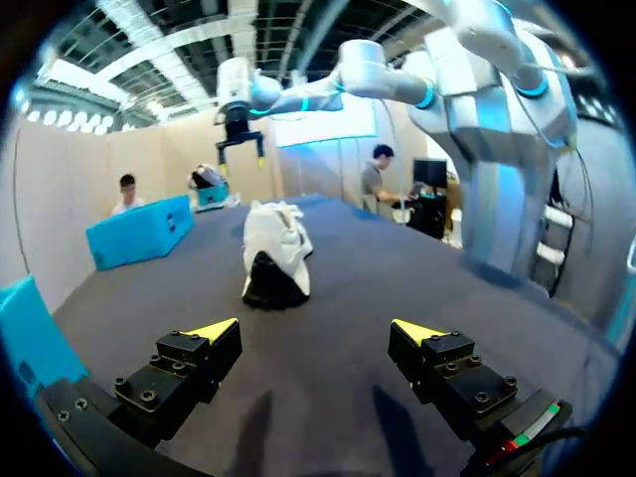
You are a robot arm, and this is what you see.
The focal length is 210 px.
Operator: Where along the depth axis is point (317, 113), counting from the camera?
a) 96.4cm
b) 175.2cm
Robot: b) 175.2cm
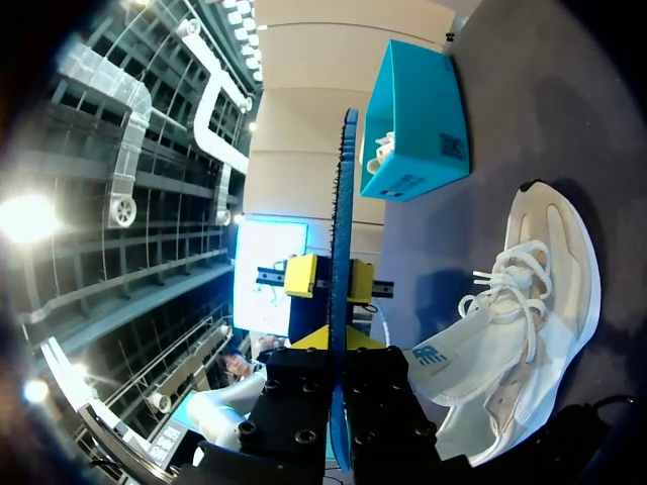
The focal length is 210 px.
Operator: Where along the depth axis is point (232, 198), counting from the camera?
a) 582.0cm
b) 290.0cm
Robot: a) 582.0cm
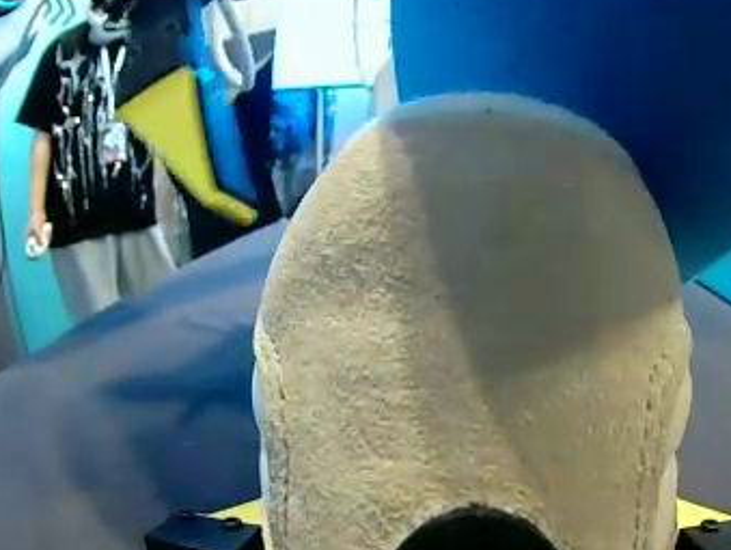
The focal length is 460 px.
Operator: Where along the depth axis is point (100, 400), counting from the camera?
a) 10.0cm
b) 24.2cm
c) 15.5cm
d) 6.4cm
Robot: b) 24.2cm
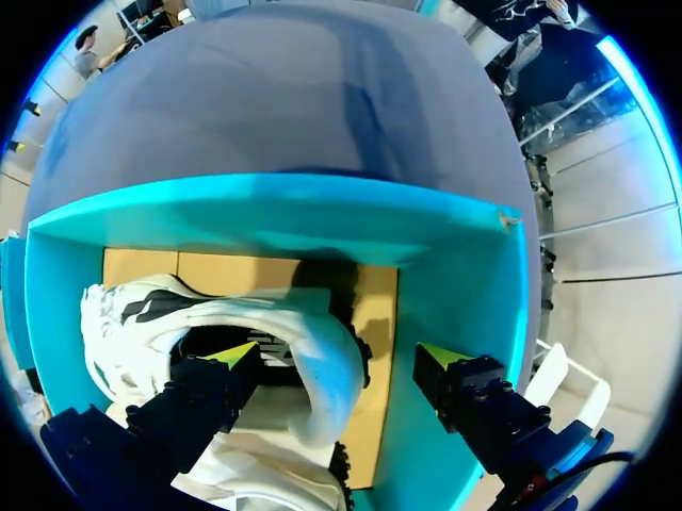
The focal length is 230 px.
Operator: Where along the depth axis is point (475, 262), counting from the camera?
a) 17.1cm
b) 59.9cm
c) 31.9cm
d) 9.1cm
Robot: d) 9.1cm
